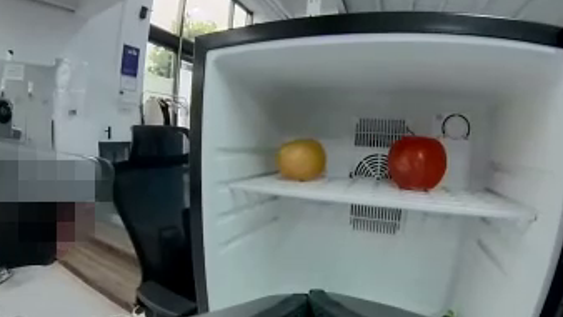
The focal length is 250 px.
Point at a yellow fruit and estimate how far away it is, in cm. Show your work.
Pixel: (300, 159)
Edges: (277, 160), (325, 160)
Size in pixels = 325 − 277 = 48 px
Actual size ≈ 6.7 cm
Depth = focal length × actual size ÷ size in pixels = 250 × 6.7 ÷ 48 = 34.9 cm
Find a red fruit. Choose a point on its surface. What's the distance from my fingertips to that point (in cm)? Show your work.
Where the fingertips would meet: pixel (293, 284), depth ≈ 10.7 cm
Red fruit: pixel (418, 159), depth ≈ 29.7 cm
Ahead = object depth − fingertip depth = 29.7 − 10.7 = 19.0 cm
Right of the fingertips ≈ 14.3 cm
Down from the fingertips ≈ -6.1 cm
Straight-line distance = √(ahead² + right² + down²) = √(19.0² + 14.3² + (-6.1)²) = 24.5 cm
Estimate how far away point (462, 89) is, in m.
0.307
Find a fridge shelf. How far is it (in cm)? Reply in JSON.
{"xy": [375, 196], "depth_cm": 27.2}
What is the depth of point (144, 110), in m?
3.500
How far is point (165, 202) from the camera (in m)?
0.980
